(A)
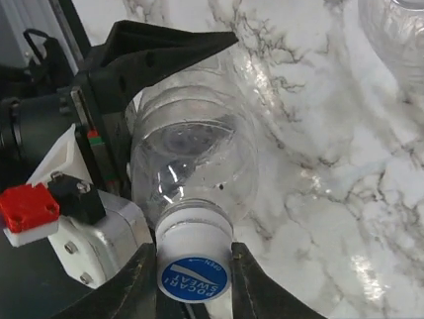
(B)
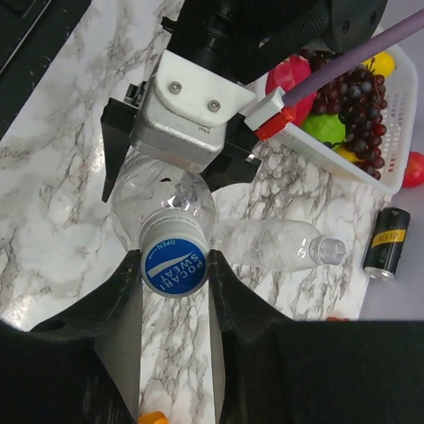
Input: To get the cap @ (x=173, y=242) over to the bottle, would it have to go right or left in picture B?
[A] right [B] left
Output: A
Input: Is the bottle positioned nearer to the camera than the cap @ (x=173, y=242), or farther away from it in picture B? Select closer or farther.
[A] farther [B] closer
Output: A
